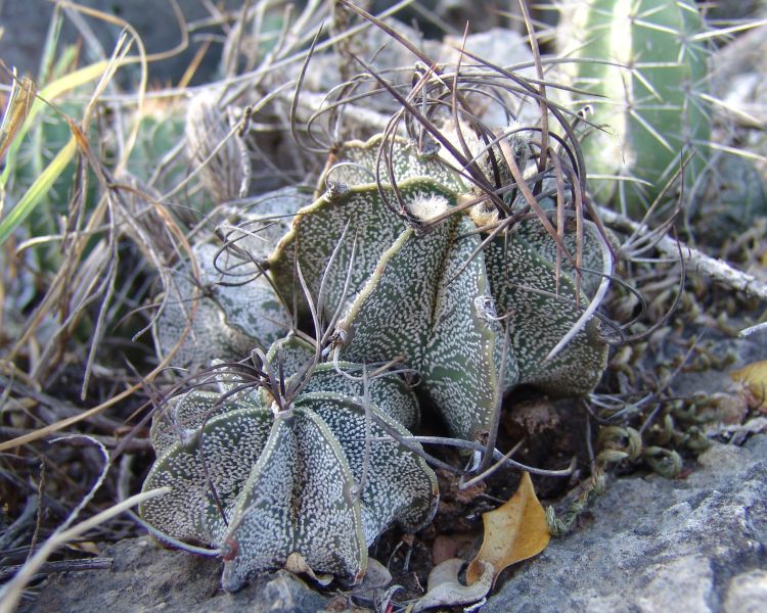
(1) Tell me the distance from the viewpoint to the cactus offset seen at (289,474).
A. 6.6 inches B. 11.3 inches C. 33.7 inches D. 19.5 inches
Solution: B
